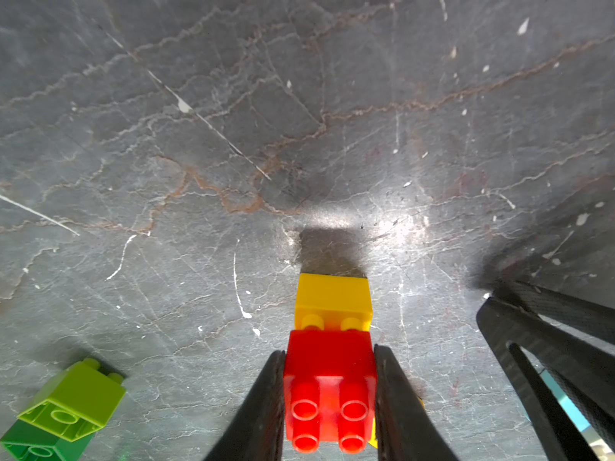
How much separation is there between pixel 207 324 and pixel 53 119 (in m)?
0.101

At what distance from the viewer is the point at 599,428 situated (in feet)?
0.267

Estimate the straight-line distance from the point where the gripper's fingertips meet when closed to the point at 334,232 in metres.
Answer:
0.048

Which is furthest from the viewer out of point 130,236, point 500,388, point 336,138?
point 500,388

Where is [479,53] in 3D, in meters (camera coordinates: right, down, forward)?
(0.052, -0.050, 0.071)

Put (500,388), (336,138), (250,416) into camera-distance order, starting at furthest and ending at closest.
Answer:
(500,388) → (336,138) → (250,416)

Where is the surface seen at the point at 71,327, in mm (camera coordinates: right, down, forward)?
(-125, 48, 151)

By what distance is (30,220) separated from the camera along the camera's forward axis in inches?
4.62

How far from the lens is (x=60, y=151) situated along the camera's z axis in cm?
10.0

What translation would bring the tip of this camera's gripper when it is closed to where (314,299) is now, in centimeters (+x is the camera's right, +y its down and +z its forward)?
(-0.6, -2.1, 1.1)

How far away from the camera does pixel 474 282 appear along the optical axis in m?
0.114

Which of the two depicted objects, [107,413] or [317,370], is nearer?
[317,370]

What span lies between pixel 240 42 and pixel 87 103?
0.183ft

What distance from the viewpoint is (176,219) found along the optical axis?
0.363 ft

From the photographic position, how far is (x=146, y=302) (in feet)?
0.449

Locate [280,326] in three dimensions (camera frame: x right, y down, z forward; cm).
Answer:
(-1.3, 4.7, 13.9)

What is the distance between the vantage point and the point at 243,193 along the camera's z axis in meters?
0.102

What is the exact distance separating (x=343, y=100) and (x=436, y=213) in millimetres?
55

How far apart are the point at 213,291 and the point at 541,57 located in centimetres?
15.1

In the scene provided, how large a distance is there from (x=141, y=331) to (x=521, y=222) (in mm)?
190

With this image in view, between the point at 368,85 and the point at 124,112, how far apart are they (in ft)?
0.267

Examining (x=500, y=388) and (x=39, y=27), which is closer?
(x=39, y=27)

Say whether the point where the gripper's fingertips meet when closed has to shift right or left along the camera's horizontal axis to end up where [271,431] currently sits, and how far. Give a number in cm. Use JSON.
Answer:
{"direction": "left", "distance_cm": 1.8}

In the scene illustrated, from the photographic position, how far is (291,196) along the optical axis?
10.1 centimetres

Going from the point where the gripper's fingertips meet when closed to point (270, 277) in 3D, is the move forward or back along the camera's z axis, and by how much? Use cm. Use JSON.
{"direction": "forward", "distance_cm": 2.6}

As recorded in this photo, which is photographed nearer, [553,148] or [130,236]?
[553,148]

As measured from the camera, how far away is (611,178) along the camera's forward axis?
8.5 cm
